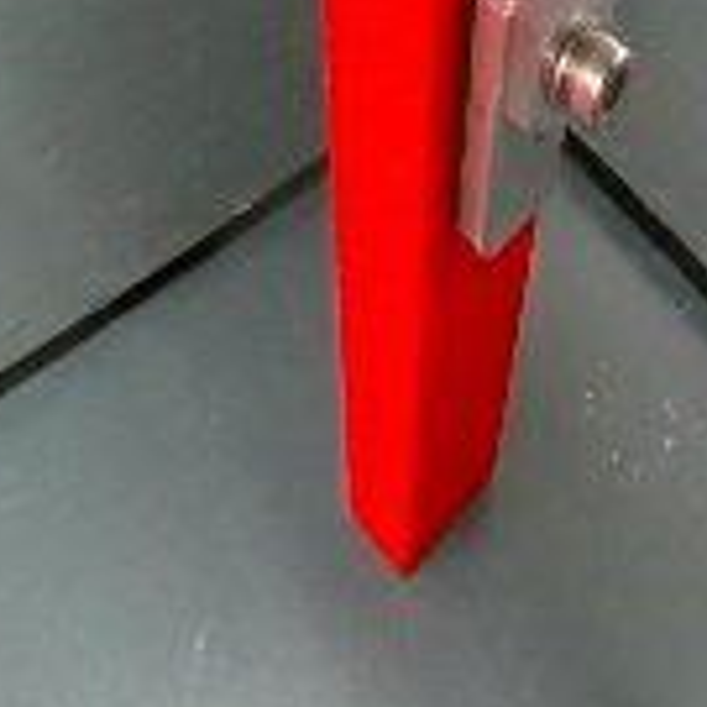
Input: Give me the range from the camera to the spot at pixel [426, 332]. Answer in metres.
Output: about 0.161 m
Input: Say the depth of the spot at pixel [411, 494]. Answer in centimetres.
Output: about 19.5 cm
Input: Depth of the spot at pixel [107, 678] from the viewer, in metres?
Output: about 0.215 m
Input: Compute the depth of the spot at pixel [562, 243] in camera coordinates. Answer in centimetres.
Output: about 27.4 cm
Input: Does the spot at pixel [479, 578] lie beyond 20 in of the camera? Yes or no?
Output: no
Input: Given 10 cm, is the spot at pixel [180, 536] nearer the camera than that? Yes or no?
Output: no
